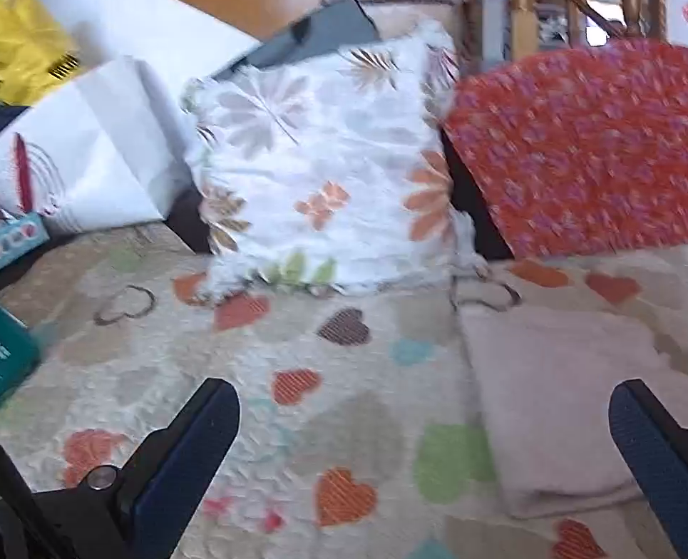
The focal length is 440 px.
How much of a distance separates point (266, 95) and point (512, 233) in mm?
476

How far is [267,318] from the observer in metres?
0.603

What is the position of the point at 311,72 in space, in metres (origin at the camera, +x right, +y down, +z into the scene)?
(-0.062, -0.324, 0.638)

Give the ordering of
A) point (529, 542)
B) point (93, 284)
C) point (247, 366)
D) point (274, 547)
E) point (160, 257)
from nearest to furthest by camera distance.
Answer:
point (529, 542), point (274, 547), point (247, 366), point (93, 284), point (160, 257)

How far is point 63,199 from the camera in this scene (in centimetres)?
68.4

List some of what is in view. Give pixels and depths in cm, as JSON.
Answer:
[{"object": "floral pillow", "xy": [324, 168], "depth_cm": 63.5}, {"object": "pale pink folded garment", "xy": [567, 403], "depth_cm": 33.6}, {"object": "red flowered cloth", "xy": [631, 147], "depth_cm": 58.9}, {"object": "heart-patterned quilt", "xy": [303, 418], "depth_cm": 43.5}]

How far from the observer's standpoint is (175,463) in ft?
0.262

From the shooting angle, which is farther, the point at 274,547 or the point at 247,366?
the point at 247,366

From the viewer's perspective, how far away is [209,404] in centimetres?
9.7

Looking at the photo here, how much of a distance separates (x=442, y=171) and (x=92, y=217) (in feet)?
2.111

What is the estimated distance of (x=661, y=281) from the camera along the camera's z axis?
54.6cm

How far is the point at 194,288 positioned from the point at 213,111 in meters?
0.299

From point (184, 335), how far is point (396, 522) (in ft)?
1.268

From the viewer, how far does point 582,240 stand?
684 mm

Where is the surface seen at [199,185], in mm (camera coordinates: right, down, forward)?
(-266, -164, 756)

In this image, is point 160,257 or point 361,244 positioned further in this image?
point 160,257

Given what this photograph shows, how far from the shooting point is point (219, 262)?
67.7cm

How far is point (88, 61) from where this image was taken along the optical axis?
0.835 m
